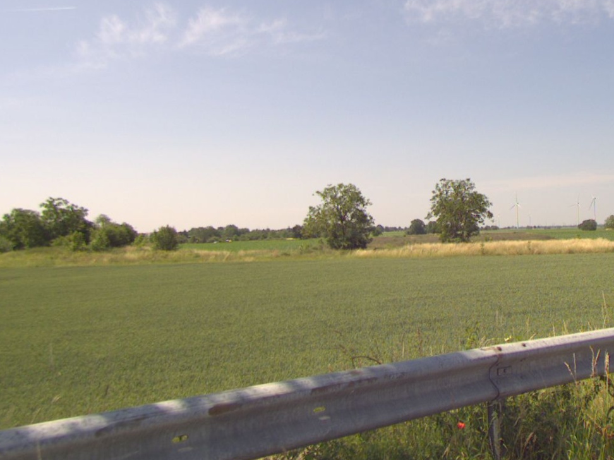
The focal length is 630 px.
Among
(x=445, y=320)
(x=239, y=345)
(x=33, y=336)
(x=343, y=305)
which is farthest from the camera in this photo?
(x=343, y=305)

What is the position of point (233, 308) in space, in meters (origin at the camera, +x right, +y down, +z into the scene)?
(-3.62, 3.86, 32.87)

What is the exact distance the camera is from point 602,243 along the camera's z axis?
6838cm

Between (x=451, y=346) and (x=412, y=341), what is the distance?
1785mm

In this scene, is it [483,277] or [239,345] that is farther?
[483,277]

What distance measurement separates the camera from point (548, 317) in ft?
80.0

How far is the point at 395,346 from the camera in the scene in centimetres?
2029

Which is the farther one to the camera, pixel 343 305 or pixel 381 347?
pixel 343 305

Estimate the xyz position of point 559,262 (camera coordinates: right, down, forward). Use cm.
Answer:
(2170, 269, 5148)

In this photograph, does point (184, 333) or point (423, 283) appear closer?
point (184, 333)

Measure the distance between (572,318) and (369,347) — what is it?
8.89m

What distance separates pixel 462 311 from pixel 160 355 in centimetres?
1316

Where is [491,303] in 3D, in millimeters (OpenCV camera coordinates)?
(8892, 3386, 29210)

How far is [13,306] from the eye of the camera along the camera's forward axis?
126 feet

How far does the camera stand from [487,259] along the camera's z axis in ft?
192

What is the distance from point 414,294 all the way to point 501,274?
489 inches

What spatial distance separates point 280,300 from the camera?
3538 centimetres

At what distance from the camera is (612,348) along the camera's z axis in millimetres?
19266

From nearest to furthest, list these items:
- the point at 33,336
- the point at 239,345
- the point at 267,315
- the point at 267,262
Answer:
the point at 239,345, the point at 33,336, the point at 267,315, the point at 267,262

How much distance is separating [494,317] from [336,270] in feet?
94.4

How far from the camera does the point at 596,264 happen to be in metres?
48.0

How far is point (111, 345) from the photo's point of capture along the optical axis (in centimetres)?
2377

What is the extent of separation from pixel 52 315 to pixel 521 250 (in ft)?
170
